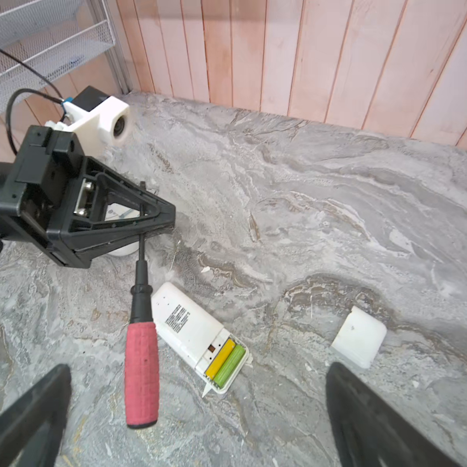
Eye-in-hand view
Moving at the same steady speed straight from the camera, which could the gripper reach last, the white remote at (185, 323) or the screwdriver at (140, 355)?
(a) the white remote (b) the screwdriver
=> a
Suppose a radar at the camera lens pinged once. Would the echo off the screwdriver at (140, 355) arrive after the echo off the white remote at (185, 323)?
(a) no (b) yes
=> a
